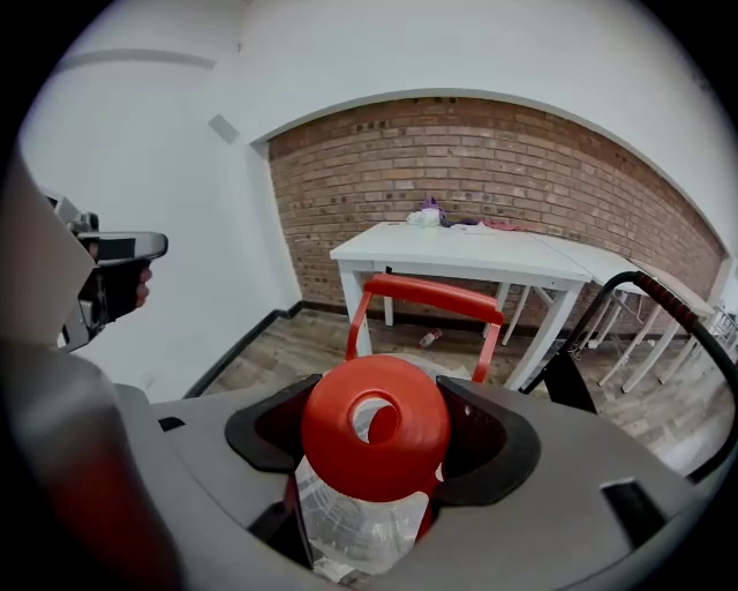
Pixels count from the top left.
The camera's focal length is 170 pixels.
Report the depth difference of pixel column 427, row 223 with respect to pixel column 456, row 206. -11.1 cm
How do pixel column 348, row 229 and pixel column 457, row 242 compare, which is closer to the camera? pixel column 457, row 242
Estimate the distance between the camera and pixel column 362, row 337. 73.8 cm
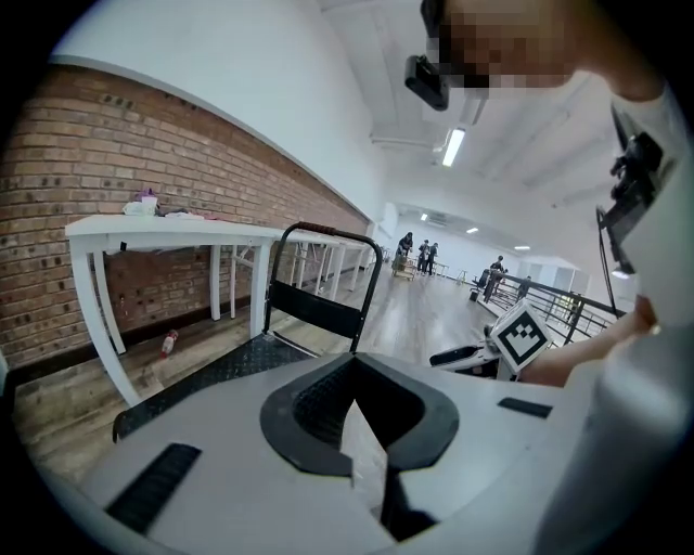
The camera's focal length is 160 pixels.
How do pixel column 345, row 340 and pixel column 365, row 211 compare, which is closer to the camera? pixel column 345, row 340
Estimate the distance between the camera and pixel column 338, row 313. 68.4 cm
